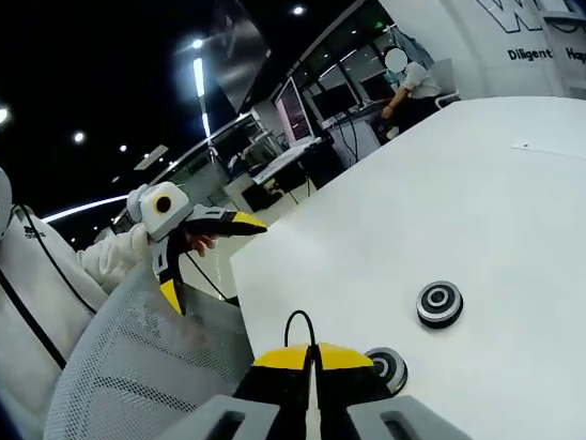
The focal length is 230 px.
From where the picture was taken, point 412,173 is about 41.1 cm away.
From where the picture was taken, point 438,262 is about 20.7 cm away.
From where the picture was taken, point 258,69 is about 58.4 cm away.
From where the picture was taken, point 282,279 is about 35.9 cm away.
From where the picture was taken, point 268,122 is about 470.9 cm away.
